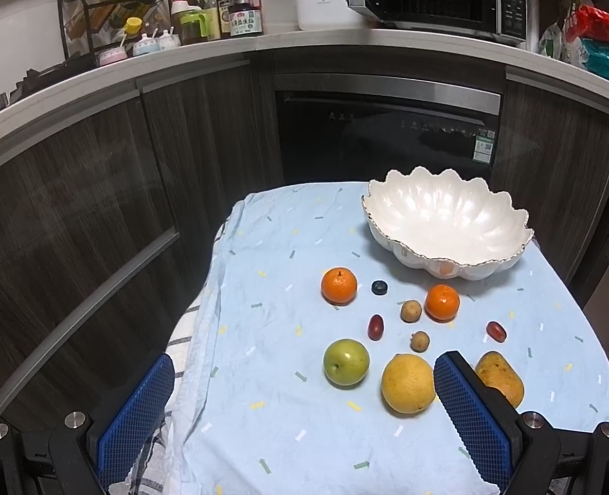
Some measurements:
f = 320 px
Tell me how far into the scene point [64, 217] sits, measured from the camera. [m] Tell me briefly.
Looking through the camera, point [64, 217] is about 0.428 m away.

How far away from the viewer does point [244, 234] sit in m? Tell me briefly.
The depth at point [244, 234] is 0.535 m.

distance camera point [160, 164]
[m] Tell me briefly.
Point [160, 164] sits 0.601 m from the camera.

0.3 m — is point [196, 57] closer than that to the camera? Write 1 for yes and 0 for no.
0

whether point [415, 104] is farther from the viewer than point [313, 238]
Write 1 for yes and 0 for no.
1

Say how far point [196, 57] is from point [313, 238]. [m] Use a full sentence.
A string stretched from point [196, 57] to point [313, 238] would measure 0.467 m.

